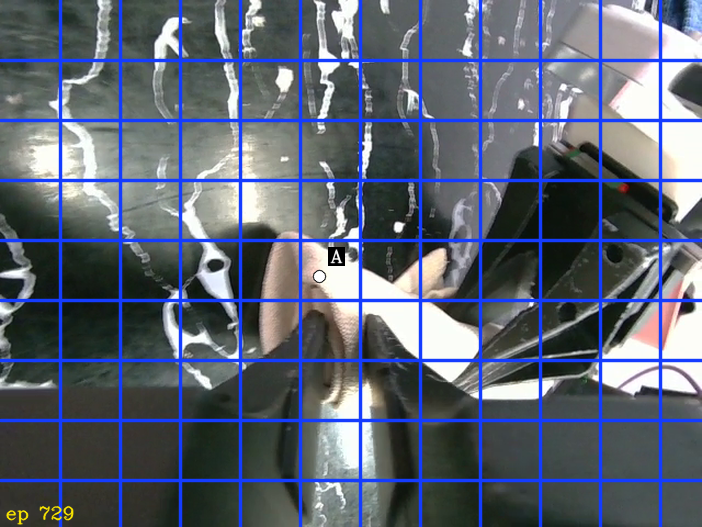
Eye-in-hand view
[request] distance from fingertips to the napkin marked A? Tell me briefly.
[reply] That's about 2.0 cm.
